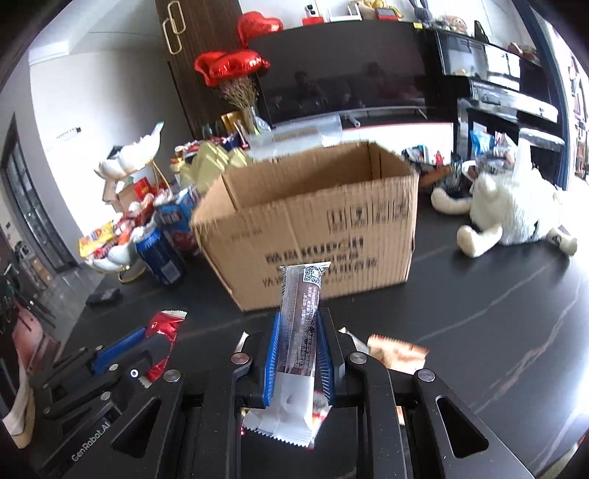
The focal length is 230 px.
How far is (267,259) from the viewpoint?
0.246 meters

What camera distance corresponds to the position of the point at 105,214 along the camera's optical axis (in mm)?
1658

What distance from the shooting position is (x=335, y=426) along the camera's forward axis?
0.557 ft

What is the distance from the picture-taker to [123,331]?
0.322 meters

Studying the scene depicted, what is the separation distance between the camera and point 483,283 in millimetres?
236

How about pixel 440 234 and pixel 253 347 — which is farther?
pixel 440 234

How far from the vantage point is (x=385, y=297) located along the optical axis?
272 millimetres

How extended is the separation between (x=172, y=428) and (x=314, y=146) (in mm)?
490

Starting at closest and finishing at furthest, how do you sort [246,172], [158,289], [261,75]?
1. [246,172]
2. [158,289]
3. [261,75]

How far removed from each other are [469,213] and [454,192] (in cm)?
6.8

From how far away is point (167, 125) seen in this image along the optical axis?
2.546m

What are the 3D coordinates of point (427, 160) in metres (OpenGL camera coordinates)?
(0.274, 0.196, -0.396)

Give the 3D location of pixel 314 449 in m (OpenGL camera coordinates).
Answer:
(0.016, -0.186, -0.156)

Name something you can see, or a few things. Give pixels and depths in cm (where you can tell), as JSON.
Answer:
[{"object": "long brown-and-white snack bar", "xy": [300, 317], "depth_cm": 11.6}, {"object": "box", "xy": [313, 228], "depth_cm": 22.1}, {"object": "white plush toy", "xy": [511, 217]}]

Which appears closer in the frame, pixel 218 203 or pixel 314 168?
pixel 218 203

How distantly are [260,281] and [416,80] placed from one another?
1767mm

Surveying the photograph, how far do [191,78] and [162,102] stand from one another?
73.66 inches

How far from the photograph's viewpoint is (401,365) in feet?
0.563
